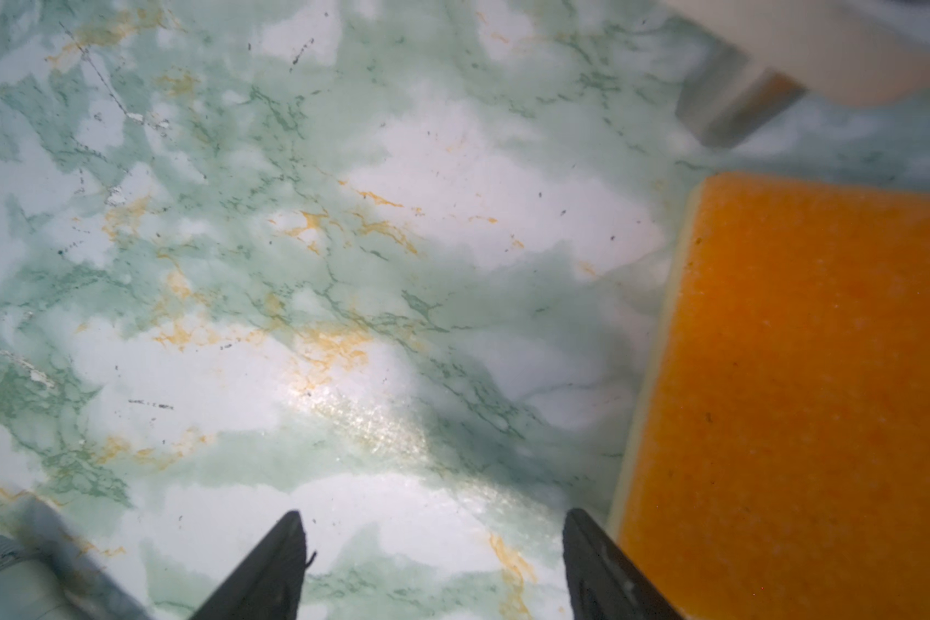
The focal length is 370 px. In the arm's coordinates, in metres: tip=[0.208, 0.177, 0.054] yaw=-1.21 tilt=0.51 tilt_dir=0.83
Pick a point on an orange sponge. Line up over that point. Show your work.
Orange sponge: pixel (771, 517)
Going straight down, the gripper lands at: (458, 460)
Offset right in the image ~ 0.086 m
Offset up in the image ~ 0.002 m
Image right, in the arm's axes = (cos(yaw), sin(yaw)) = (cos(-1.21), sin(-1.21)) = (0.353, -0.936)
Image up, in the arm's axes = (-sin(yaw), cos(yaw)) = (0.936, 0.353)
Move = offset right * image right + offset up * image up = 0.086 * (0.353, -0.936) + 0.002 * (0.936, 0.353) = (0.032, -0.080) m
Target = tip + move = (0.208, 0.177) + (0.032, -0.080) = (0.240, 0.097) m
Distance to move = sqrt(0.032**2 + (-0.080)**2) = 0.086 m
Lined up before moving (within 0.02 m)? 0.086 >= 0.02, so no
